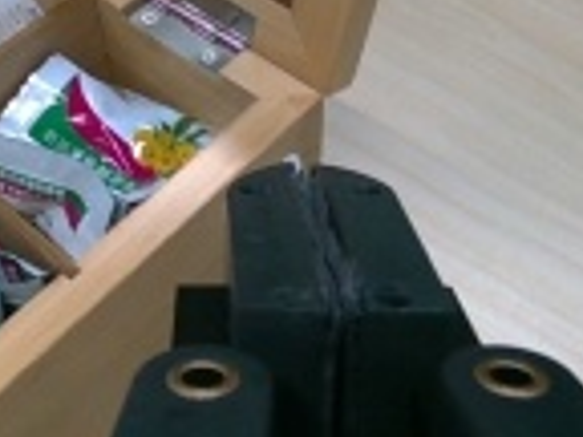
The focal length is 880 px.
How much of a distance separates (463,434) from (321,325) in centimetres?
1.7

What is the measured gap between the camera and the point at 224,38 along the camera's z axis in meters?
0.245

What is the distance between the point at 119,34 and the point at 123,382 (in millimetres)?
103

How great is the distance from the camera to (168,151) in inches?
9.49

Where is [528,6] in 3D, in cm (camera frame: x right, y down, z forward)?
(9.5, -8.6, 35.9)

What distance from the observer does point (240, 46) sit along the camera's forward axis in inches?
9.59

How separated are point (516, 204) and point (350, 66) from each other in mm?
99

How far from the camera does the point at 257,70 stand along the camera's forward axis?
0.238m

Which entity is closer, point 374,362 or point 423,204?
point 374,362

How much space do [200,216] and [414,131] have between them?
0.129 m

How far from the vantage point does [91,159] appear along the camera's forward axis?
242 mm

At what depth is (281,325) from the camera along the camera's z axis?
3.13 inches

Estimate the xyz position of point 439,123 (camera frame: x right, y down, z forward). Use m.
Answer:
(0.053, -0.035, 0.325)

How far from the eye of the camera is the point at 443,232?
11.77 inches

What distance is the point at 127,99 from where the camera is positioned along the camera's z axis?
25.3cm

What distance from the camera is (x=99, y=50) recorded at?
26.7 centimetres

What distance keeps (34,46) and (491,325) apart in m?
0.163

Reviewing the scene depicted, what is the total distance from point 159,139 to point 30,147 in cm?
3.8

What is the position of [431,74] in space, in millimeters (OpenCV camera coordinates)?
(52, -55, 338)
